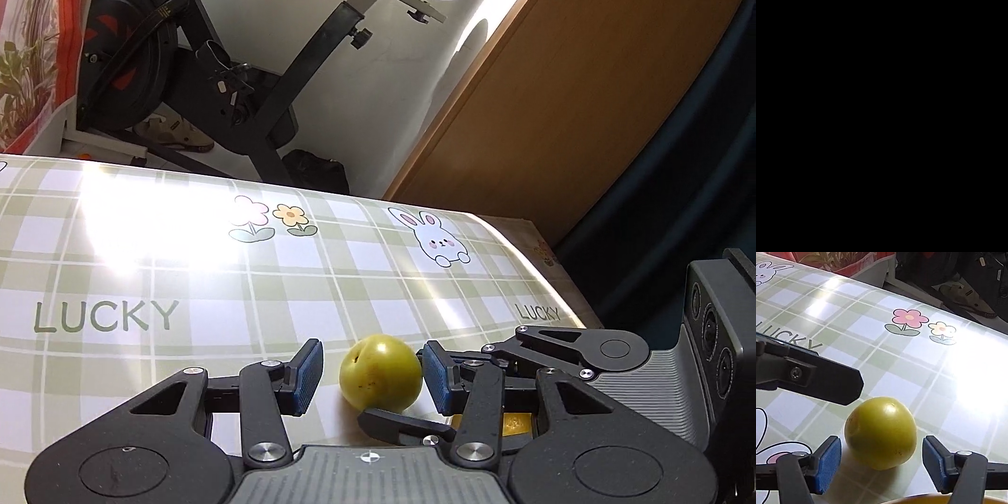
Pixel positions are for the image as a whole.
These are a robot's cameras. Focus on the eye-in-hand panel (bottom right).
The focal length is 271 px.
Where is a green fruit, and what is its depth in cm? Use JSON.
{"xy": [880, 432], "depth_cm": 15.3}
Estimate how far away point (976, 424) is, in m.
0.203
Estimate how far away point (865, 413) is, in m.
0.159
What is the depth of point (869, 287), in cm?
34.5
